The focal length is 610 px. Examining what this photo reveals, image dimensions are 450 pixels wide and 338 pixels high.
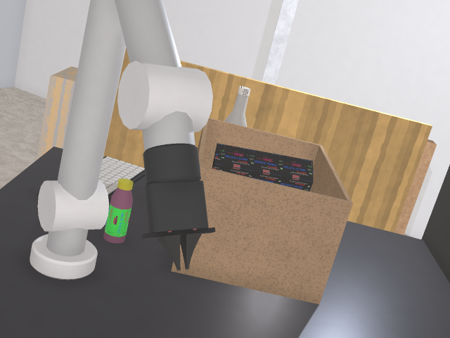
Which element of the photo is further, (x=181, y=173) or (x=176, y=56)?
(x=176, y=56)

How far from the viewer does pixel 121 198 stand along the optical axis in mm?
1208

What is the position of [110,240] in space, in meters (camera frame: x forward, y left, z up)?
(1.233, 0.231, -0.145)

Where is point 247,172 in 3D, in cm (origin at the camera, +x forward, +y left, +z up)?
(122.4, -4.5, -0.6)

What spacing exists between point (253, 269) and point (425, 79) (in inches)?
106.49

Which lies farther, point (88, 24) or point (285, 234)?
point (285, 234)

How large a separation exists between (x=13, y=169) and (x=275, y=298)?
238.1cm

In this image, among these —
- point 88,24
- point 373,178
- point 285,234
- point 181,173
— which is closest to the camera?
point 181,173

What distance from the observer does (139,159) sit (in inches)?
79.38

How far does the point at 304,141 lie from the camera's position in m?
1.506

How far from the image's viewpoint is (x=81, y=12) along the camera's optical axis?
439.1 centimetres

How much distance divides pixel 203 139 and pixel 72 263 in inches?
15.85

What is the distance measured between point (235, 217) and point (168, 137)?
407mm

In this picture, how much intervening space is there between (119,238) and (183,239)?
0.482 meters

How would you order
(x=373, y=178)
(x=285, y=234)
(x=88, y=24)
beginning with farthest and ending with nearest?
(x=373, y=178) > (x=285, y=234) > (x=88, y=24)

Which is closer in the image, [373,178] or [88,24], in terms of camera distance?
[88,24]

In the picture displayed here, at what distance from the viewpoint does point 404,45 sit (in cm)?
355.1

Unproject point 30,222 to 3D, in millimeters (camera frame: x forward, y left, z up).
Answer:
(1230, 393, -109)

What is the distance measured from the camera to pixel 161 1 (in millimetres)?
867

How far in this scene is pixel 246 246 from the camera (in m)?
1.166

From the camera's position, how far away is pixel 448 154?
11.707 ft

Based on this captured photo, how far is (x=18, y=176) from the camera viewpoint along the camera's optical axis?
1.435m

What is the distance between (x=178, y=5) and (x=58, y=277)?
10.763ft
